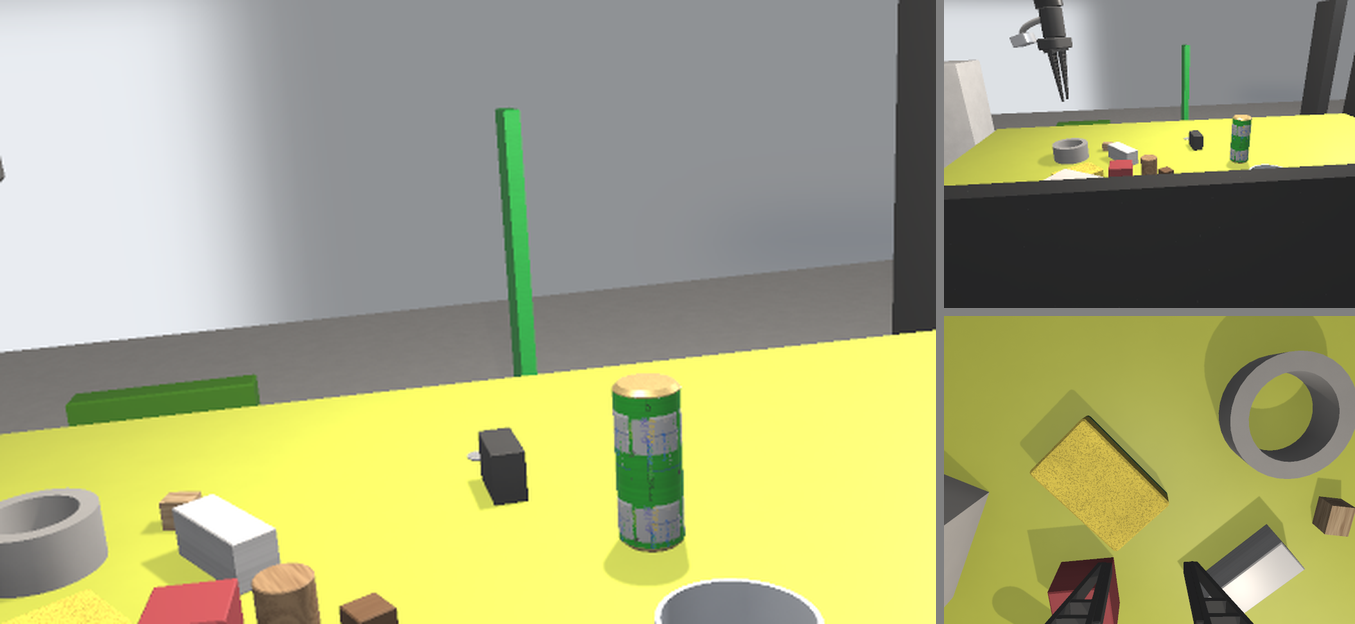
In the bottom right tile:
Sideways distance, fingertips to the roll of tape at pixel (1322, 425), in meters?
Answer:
For the roll of tape at pixel (1322, 425): 0.160 m right.
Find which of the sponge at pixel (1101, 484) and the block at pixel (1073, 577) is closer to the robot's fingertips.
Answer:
Should be the sponge.
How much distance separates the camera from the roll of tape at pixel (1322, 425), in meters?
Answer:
Somewhere near 0.314 m.
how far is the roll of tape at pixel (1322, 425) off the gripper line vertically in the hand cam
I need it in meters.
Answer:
It's 0.043 m up.
